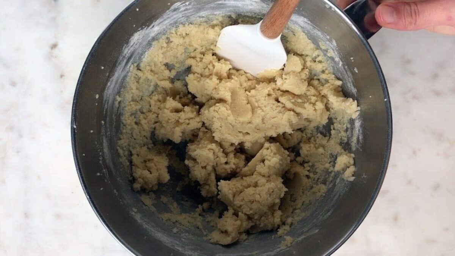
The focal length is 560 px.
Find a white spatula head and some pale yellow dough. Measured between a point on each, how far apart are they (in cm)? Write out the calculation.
White spatula head: at (250, 49), depth ≈ 38.3 cm
Pale yellow dough: at (234, 129), depth ≈ 39.5 cm
Offset in the image plane ≈ 5.7 cm
Depth offset = 39.5 - 38.3 = 1.2 cm
Total distance = √(offset in the image plane² + depth offset²) = √(5.7² + 1.2²) = 5.8 cm
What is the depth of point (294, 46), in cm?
39.7
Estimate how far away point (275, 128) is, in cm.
39.7
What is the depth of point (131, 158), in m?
0.395
